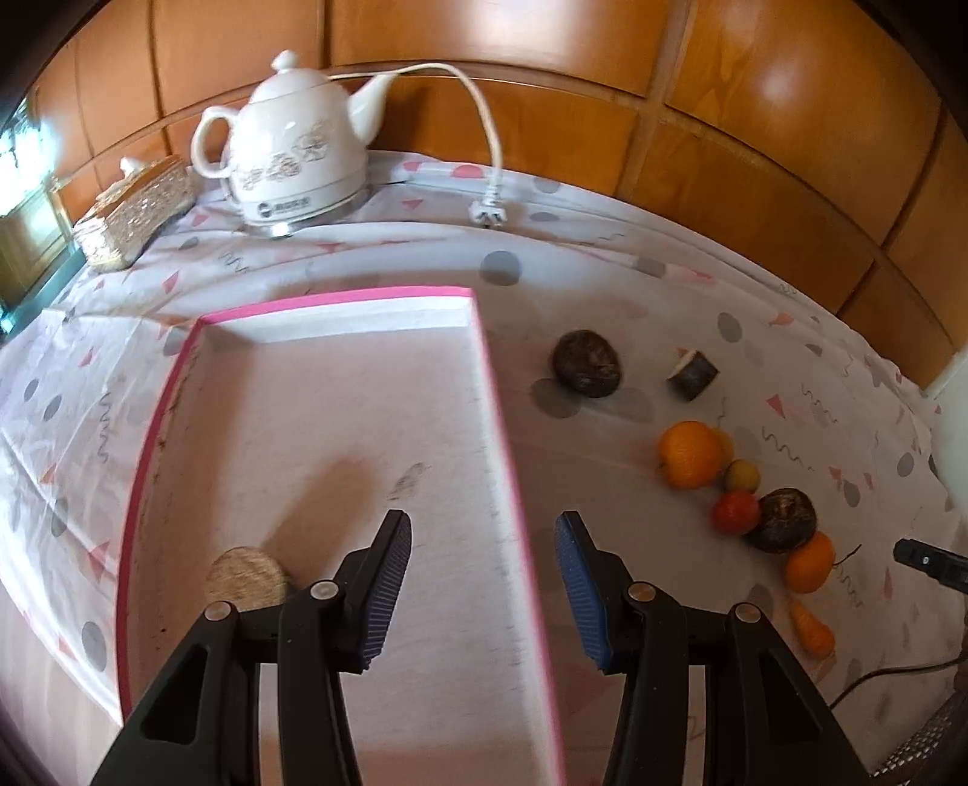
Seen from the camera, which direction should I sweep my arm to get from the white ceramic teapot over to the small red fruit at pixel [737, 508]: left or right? Right
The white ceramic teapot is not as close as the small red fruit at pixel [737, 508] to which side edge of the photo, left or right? Right
